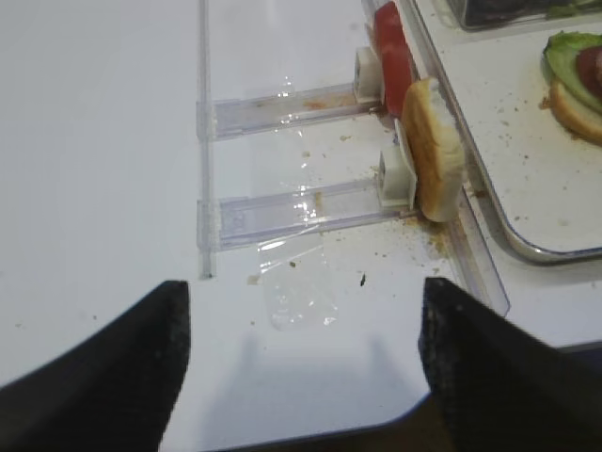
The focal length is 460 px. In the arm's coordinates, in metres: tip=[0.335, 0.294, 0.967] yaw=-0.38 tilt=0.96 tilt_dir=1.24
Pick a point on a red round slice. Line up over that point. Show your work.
Red round slice: at (391, 44)
Where the gripper would land: (322, 416)
Error right in the image ≈ 0.059 m
Error up in the image ≈ 0.232 m
Image right, in the arm's axes = (cos(yaw), sin(yaw)) = (cos(-0.38), sin(-0.38)) = (0.929, -0.371)
Image up, in the arm's axes = (-sin(yaw), cos(yaw)) = (0.371, 0.929)
Move = error right × image right + error up × image up = 0.059 × (0.929, -0.371) + 0.232 × (0.371, 0.929) = (0.141, 0.194) m
Goal = tip + move = (0.335, 0.294) + (0.141, 0.194) = (0.476, 0.488) m
Distance to move = √(0.141² + 0.194²) = 0.240 m
Lined up before moving (within 0.02 m)? 0.240 ≥ 0.02, so no
